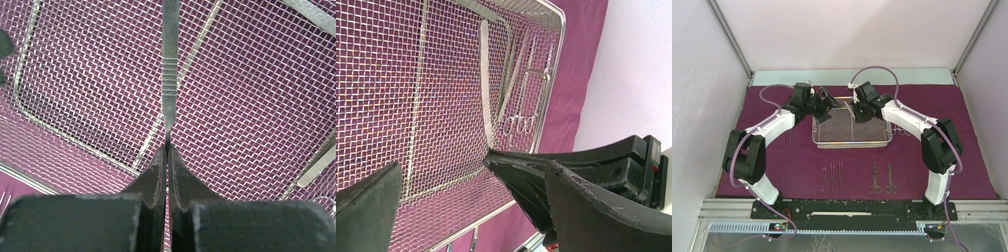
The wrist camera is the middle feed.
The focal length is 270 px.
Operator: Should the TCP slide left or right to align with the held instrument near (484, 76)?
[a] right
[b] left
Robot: a
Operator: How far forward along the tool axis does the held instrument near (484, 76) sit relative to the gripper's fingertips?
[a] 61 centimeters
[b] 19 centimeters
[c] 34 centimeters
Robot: b
